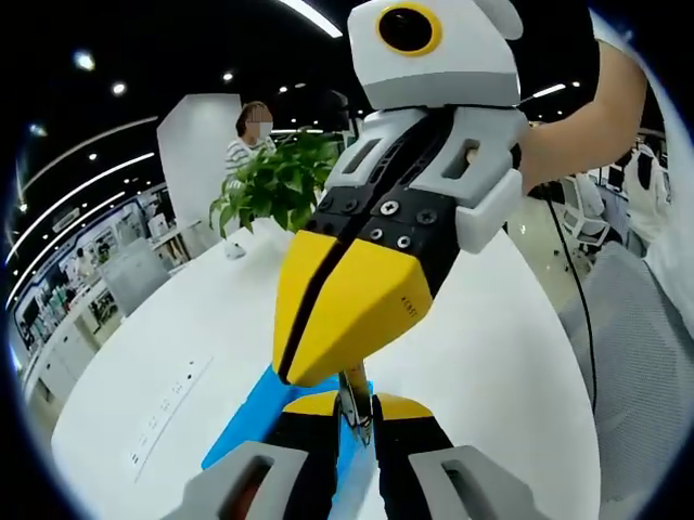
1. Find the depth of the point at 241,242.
about 33 in
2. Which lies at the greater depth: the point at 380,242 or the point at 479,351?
the point at 479,351
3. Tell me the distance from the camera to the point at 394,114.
about 4 in
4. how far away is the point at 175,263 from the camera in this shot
about 104 in
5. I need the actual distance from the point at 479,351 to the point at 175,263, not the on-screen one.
about 150 in
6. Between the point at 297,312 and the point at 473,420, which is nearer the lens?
the point at 297,312
